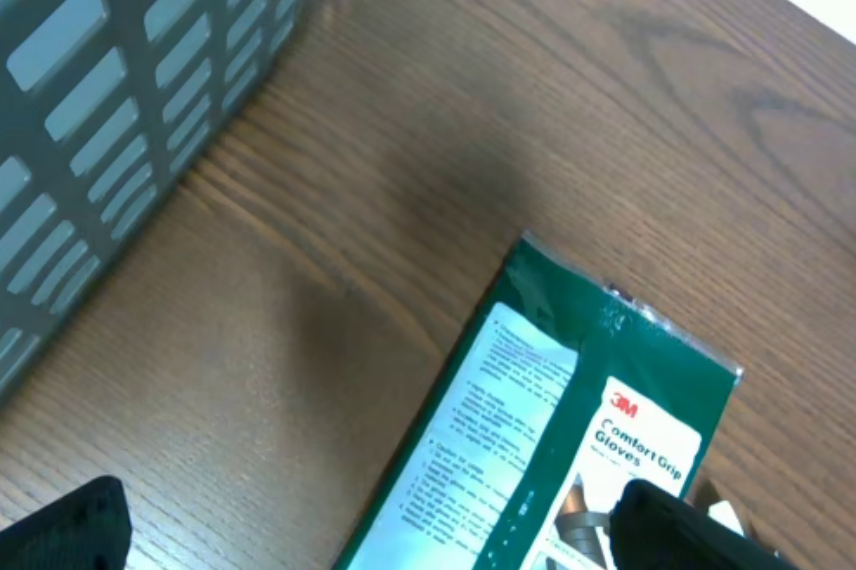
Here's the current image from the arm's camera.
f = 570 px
The left/right gap between the gripper fingers and the grey basket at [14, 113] measures 2.9 inches to the left.
For the fingers to point right at the grey basket, the wrist-cam view says move up.
The left-right offset of the package with respect to the end effector is 4.2 inches to the right.
Along the camera's viewing axis, the package is 11.0 inches out.
